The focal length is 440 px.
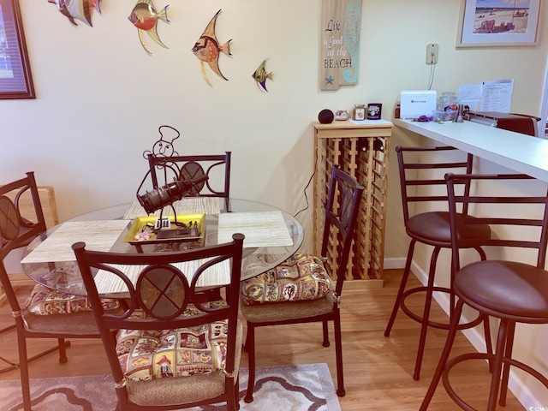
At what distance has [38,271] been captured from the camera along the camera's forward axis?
164 centimetres

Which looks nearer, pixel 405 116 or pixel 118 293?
pixel 118 293

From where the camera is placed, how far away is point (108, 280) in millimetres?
1487

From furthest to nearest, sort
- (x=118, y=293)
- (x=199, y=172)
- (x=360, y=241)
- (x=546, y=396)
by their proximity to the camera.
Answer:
(x=360, y=241), (x=199, y=172), (x=546, y=396), (x=118, y=293)

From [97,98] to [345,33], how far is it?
1630 millimetres

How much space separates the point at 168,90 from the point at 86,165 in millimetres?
748

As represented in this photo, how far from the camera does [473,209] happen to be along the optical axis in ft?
7.51

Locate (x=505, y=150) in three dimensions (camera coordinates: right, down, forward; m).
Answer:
(0.97, -0.23, 1.84)

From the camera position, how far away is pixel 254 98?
2.86 metres

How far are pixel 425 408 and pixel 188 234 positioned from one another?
47.7 inches

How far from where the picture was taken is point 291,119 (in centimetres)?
292

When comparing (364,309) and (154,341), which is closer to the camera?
(154,341)

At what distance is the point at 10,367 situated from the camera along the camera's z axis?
2.22 meters

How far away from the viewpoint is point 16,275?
3.04 metres

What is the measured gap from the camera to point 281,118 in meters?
2.92

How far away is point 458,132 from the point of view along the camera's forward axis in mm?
2346

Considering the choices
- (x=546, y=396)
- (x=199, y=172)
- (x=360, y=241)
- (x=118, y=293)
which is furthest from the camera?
(x=360, y=241)

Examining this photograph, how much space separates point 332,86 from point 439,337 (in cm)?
165

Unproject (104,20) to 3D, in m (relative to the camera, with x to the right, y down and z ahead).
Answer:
(-1.03, -1.12, 2.67)

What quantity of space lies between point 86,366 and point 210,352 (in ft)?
3.67

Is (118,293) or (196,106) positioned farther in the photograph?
(196,106)

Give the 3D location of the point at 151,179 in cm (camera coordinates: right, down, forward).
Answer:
(-76, -16, 273)

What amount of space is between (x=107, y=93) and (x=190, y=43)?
621 millimetres
